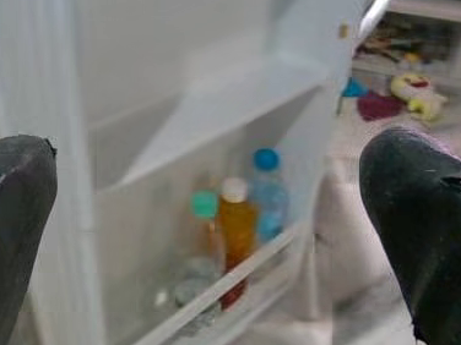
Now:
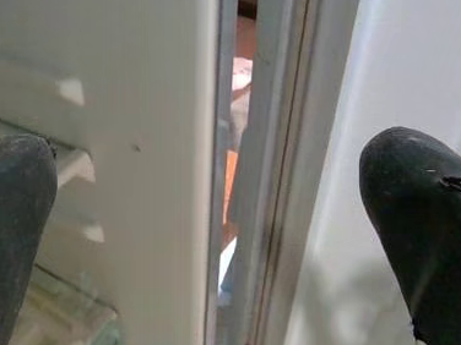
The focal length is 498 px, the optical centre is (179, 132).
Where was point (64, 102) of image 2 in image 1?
out of view
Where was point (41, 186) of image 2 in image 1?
on the gripper
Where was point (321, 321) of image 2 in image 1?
hidden
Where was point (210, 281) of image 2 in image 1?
out of view
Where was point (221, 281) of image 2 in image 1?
out of view
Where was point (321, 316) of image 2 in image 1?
hidden
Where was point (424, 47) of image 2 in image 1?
out of view
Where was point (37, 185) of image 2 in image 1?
on the gripper
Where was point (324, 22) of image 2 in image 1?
out of view
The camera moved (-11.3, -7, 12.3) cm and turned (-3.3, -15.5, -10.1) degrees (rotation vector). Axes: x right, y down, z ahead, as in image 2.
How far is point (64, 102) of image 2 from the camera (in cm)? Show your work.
Same point in image 1: out of view, so can't triangulate
Depth ≈ 31.9 cm
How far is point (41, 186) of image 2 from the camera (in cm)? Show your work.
Same point in image 1: it moves with the camera, so can't triangulate
Depth ≈ 9.2 cm
